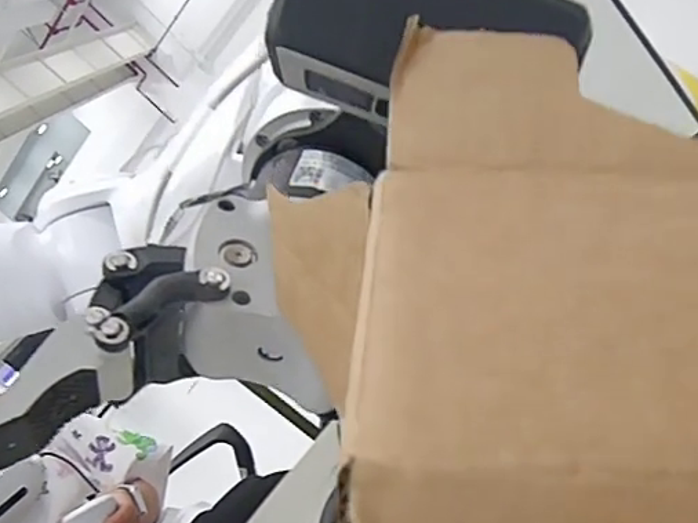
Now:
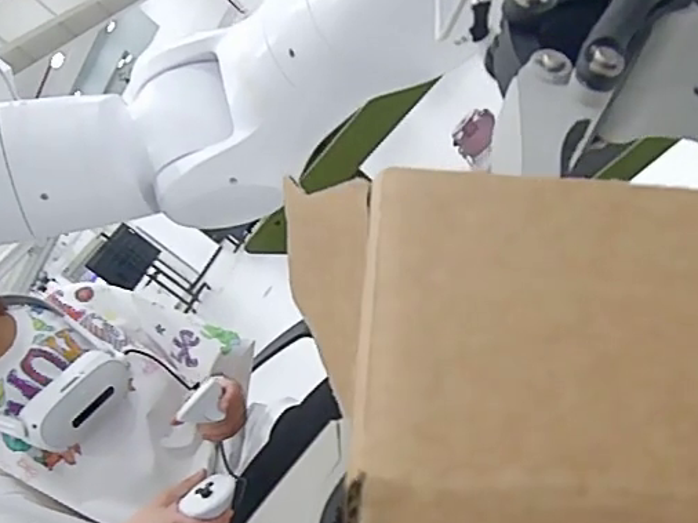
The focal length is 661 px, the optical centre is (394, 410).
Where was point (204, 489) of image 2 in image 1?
out of view
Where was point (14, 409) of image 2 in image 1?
out of view
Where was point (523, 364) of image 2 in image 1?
moved
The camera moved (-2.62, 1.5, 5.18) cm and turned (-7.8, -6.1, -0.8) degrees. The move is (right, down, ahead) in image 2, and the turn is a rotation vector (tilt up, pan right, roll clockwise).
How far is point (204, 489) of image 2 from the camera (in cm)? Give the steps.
Same point in image 1: out of view, so can't triangulate
Depth ≈ 83.9 cm
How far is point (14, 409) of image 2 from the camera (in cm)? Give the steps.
Same point in image 1: out of view, so can't triangulate
Depth ≈ 81.7 cm
